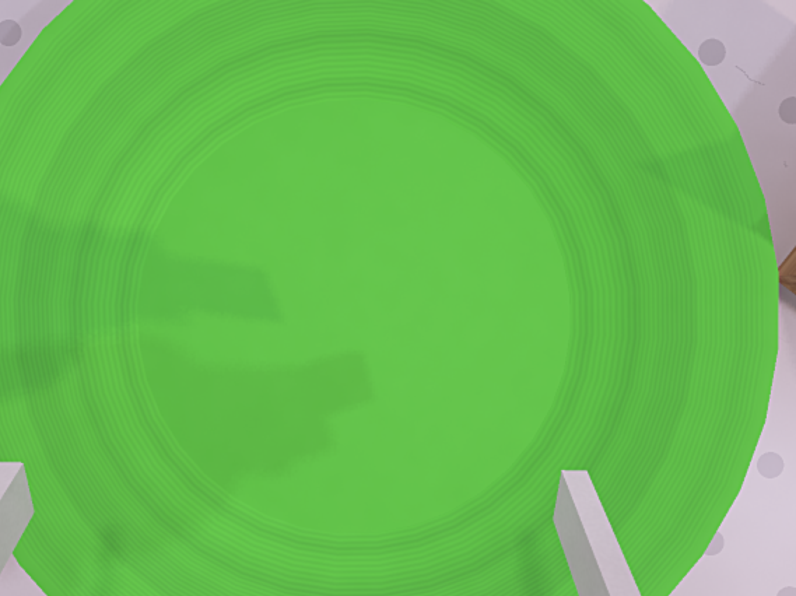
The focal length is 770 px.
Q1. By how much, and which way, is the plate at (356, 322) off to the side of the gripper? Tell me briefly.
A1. For the plate: 1.2 cm to the right.

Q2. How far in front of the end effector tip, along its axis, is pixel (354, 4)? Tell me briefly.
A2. Looks like 9.4 cm.

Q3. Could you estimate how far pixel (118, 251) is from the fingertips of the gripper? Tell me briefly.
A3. About 9.3 cm straight-line.

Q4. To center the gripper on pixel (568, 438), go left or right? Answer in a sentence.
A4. For pixel (568, 438), it's right.

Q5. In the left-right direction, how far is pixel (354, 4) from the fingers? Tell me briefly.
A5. Roughly 1.1 cm to the right for pixel (354, 4).

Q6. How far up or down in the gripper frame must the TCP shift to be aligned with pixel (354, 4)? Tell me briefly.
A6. 7.6 cm up in the wrist view.

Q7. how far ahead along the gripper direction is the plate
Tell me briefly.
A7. Roughly 6.9 cm.

